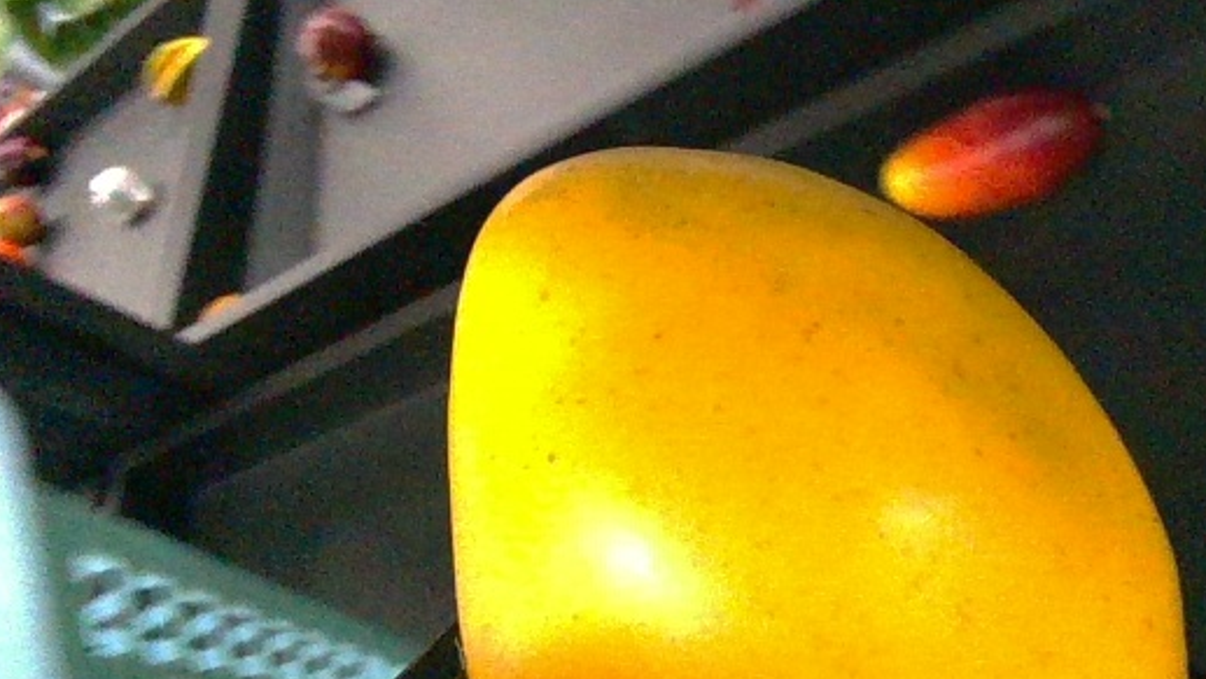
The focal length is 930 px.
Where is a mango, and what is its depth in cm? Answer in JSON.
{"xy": [812, 549], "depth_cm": 6.3}
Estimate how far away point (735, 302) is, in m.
0.070
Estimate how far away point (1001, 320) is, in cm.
7.6
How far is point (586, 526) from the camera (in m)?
0.067
